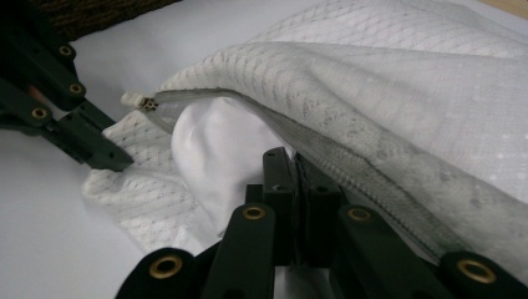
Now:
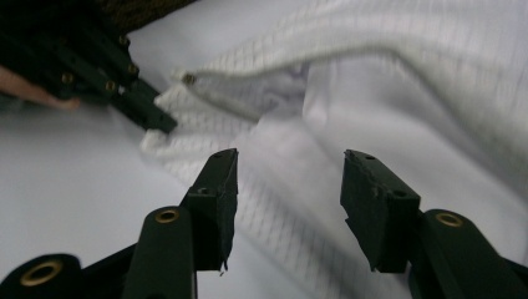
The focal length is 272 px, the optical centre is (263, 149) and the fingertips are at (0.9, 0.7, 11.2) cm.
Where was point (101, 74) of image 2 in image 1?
[34, 94]
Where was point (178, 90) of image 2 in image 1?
[136, 118]
